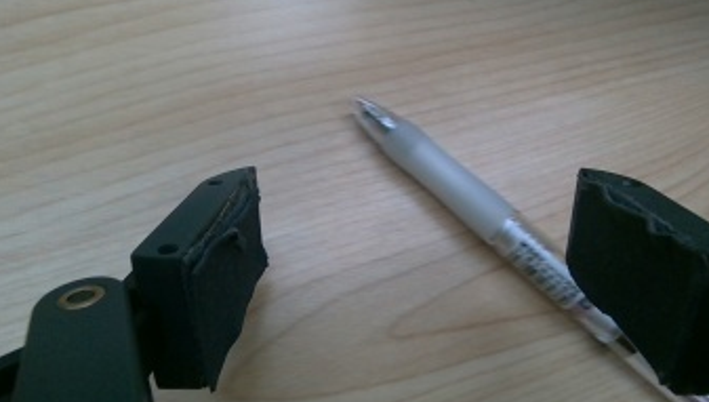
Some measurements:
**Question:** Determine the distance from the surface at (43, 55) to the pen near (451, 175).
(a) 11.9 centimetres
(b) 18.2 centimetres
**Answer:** a

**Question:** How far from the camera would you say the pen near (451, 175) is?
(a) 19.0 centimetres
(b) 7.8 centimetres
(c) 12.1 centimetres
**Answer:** c

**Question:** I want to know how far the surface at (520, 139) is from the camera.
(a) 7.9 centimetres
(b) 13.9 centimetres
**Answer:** b

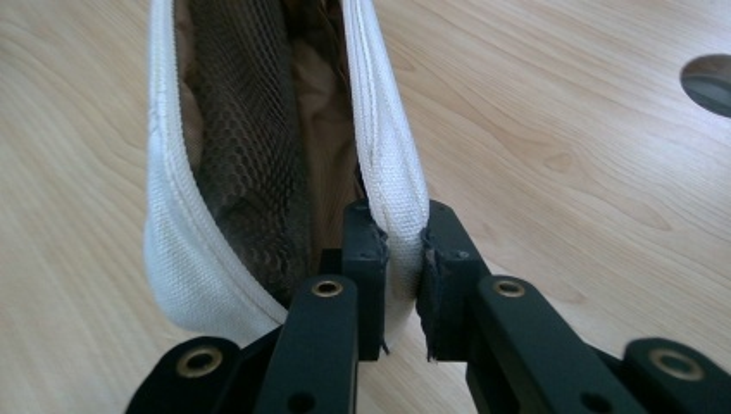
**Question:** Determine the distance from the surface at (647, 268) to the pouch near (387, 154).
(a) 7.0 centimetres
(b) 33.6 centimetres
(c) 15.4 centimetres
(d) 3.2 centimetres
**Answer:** c

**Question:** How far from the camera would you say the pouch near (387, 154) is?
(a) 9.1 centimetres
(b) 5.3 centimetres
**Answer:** a

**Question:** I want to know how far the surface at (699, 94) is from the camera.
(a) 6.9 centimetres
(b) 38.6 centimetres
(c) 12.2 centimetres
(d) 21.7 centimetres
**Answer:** d

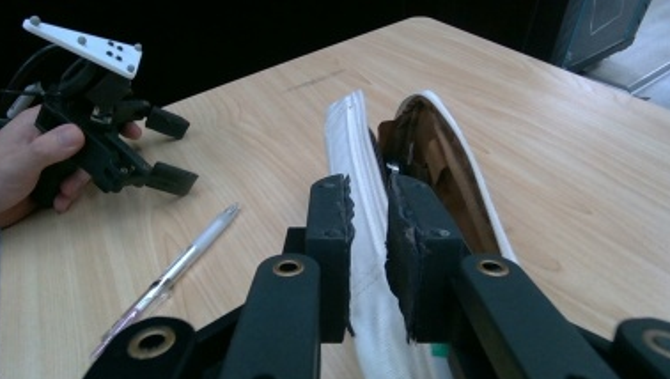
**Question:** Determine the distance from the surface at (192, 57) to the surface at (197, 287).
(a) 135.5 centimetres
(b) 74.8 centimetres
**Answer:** b

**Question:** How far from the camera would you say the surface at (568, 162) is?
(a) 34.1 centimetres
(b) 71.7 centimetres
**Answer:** a

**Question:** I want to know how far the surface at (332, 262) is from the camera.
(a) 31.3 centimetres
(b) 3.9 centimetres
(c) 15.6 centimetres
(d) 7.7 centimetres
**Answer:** d

